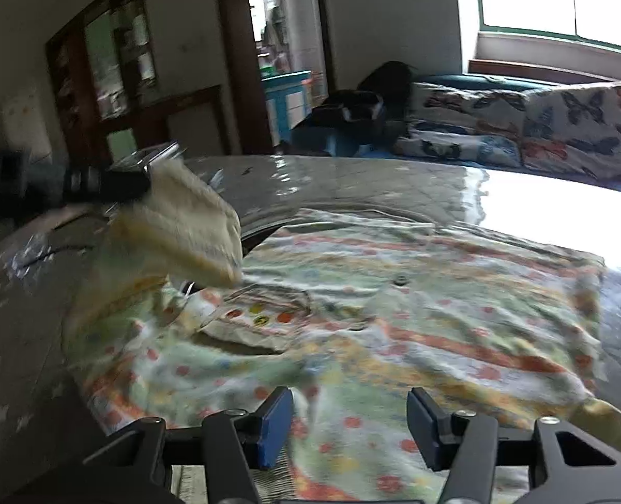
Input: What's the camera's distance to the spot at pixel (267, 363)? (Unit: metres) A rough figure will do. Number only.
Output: 0.24
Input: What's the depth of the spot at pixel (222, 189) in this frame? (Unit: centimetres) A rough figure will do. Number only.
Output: 62
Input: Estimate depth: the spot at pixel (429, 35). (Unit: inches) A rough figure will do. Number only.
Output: 72
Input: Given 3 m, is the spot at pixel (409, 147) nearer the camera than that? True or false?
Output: True
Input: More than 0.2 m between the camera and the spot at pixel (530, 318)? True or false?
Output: True
